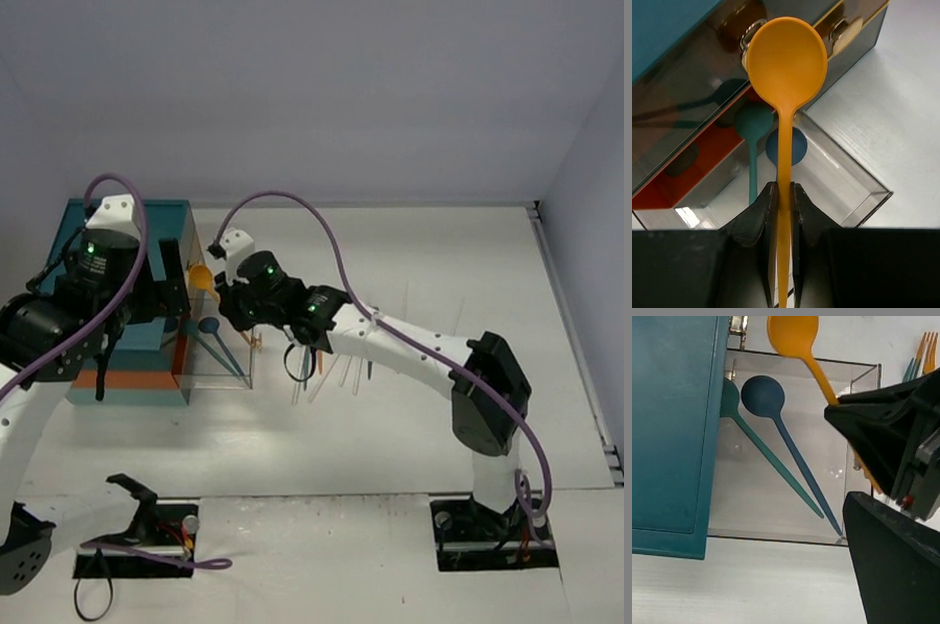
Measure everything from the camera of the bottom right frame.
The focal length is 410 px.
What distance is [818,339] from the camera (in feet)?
1.640

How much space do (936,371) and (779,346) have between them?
0.111 m

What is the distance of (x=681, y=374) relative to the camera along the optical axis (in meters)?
0.246

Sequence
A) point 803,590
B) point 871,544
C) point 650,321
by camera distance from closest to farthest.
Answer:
point 871,544 < point 650,321 < point 803,590

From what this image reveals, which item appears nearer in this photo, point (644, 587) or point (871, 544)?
point (871, 544)

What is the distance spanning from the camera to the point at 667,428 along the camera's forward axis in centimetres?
24.2

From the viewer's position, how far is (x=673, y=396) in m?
0.244

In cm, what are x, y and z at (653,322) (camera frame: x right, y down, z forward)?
(-8.3, -9.2, 24.4)

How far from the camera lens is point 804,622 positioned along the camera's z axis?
481 millimetres

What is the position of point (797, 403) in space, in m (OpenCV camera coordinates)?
(0.013, -0.080, 0.492)

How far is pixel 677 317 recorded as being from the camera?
0.247 metres

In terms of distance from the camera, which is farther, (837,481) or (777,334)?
(837,481)

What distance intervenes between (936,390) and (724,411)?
0.227 meters

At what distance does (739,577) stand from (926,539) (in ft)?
1.299

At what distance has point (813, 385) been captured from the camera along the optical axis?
496 mm

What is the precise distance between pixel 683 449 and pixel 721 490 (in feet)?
0.758

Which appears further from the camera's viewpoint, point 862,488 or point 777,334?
point 862,488

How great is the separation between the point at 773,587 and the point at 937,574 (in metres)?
0.411

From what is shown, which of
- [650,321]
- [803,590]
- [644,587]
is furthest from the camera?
[803,590]

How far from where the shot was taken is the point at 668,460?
0.242m

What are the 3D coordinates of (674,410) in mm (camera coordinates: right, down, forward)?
(-69, -37, 244)

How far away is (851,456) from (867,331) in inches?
6.22

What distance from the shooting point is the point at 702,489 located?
0.794 ft
